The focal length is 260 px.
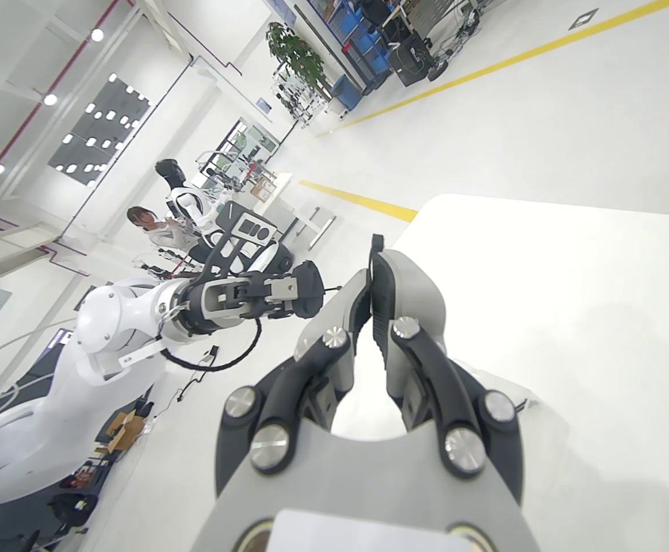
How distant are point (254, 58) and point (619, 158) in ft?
24.038

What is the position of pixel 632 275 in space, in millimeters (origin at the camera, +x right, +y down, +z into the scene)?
(329, -1, 239)

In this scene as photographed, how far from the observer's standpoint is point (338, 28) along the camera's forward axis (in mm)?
4300

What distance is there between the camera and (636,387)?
0.204 m

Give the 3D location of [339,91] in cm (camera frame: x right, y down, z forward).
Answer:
(13.6, -376.1, 508.5)

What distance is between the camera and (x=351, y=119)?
4.924 m

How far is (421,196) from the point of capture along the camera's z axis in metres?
1.842

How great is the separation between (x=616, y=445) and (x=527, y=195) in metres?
1.317

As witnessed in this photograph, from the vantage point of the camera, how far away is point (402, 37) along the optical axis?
121.92 inches

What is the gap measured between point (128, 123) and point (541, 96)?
25.595 feet

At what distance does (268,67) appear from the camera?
6.048 m

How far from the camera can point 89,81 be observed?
19.119 ft

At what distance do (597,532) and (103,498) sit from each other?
525.9cm

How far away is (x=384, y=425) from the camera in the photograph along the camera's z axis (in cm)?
39.1

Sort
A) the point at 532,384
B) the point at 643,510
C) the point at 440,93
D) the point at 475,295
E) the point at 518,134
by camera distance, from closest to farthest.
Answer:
the point at 643,510 < the point at 532,384 < the point at 475,295 < the point at 518,134 < the point at 440,93

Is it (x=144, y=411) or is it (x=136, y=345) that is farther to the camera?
(x=144, y=411)

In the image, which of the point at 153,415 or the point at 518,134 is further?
the point at 153,415

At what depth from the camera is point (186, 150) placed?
6315 millimetres

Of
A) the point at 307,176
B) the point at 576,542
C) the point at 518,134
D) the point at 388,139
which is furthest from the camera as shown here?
the point at 307,176

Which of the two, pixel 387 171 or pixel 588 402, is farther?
pixel 387 171

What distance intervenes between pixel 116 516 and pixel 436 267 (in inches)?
173.19

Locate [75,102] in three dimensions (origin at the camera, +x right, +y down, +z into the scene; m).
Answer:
(-5.179, -3.551, 5.856)

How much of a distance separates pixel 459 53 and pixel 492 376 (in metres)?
3.759
